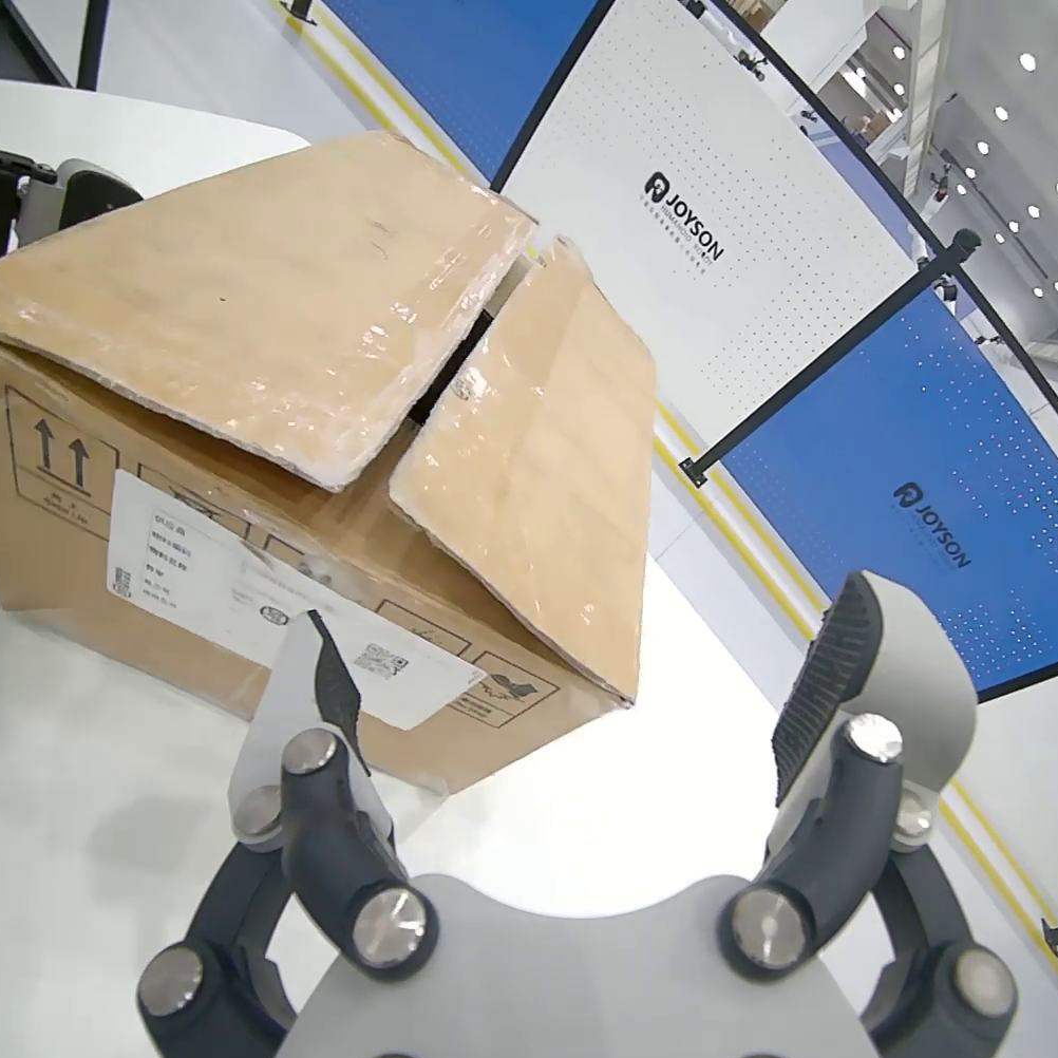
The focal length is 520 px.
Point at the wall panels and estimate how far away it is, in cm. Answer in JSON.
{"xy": [681, 137], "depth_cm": 176.4}
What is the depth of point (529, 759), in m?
0.351
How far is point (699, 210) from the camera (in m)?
1.855
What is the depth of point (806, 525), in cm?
217.4
